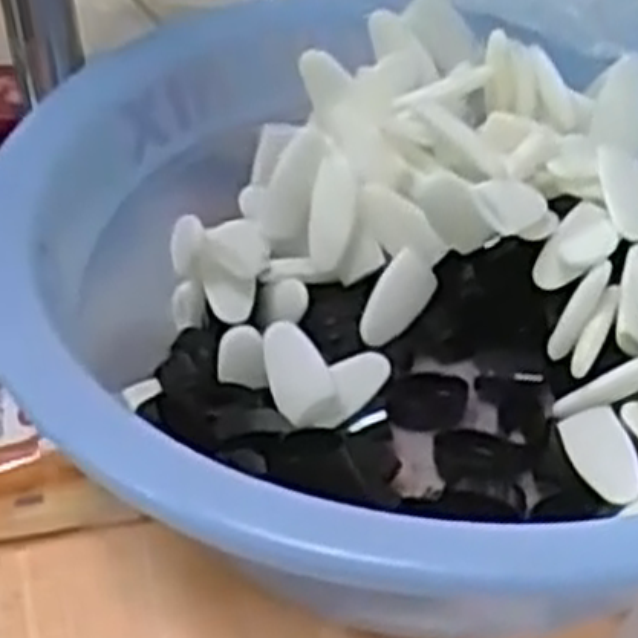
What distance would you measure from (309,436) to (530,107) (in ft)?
0.697

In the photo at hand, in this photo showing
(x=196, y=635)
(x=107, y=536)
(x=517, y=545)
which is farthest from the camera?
(x=107, y=536)

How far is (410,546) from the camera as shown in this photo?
0.313m

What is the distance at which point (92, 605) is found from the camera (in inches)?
17.27

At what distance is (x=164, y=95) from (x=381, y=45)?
0.353ft

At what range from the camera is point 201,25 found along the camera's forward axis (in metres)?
0.562

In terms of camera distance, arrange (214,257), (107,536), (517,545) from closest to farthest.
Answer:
1. (517,545)
2. (107,536)
3. (214,257)

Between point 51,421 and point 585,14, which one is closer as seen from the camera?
point 51,421

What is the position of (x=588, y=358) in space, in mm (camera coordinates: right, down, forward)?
(108, 16, 469)

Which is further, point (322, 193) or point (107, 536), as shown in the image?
point (322, 193)

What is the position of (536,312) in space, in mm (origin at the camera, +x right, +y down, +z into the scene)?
(96, -3, 517)

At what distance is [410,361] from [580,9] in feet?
0.596

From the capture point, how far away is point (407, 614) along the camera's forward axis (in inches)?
15.27

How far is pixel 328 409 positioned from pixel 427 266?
90 millimetres

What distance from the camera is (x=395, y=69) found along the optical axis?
553 mm

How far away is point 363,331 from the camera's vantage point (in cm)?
51.7

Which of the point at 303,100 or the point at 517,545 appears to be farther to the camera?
the point at 303,100

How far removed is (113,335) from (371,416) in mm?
130

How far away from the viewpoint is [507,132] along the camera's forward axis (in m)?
0.529

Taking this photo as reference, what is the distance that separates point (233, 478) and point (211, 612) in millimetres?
109

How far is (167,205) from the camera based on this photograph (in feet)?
1.795

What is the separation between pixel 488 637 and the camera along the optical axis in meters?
0.400

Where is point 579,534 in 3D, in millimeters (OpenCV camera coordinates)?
(70, 58, 310)
